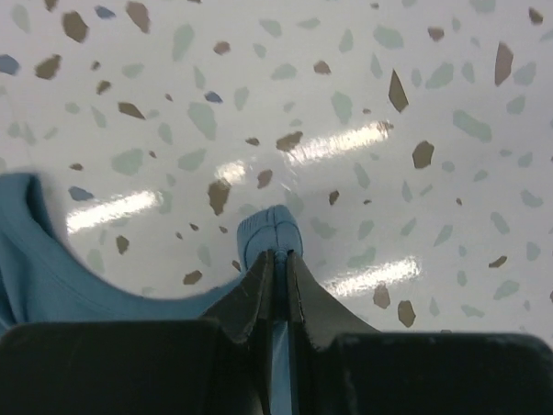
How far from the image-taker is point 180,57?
9.24 inches

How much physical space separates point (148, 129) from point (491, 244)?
9.82 inches

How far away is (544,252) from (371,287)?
128 millimetres

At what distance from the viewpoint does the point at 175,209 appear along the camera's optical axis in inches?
9.59

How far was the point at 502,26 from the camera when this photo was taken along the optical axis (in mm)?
238

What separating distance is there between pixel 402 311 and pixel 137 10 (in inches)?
10.57

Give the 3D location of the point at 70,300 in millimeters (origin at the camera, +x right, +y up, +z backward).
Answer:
(-139, -63, -243)

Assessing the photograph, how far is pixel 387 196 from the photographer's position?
0.246 metres

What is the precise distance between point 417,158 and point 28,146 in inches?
10.14

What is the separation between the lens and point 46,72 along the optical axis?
23.4cm

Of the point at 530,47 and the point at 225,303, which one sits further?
the point at 530,47

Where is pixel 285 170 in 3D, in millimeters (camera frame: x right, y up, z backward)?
(6, 25, -243)

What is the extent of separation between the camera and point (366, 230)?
9.78 inches

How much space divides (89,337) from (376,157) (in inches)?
9.11

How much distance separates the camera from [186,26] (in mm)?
233

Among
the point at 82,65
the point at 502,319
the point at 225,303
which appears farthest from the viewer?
the point at 502,319

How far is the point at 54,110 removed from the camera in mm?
236

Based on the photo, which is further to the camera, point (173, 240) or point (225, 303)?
point (173, 240)

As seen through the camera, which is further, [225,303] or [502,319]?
[502,319]

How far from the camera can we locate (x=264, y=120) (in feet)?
0.786

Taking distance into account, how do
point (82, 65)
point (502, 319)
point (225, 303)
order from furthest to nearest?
point (502, 319) → point (82, 65) → point (225, 303)

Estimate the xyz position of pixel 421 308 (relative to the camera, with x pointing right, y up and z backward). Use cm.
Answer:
(10.4, -7.2, -25.4)

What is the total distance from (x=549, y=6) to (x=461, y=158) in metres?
0.113
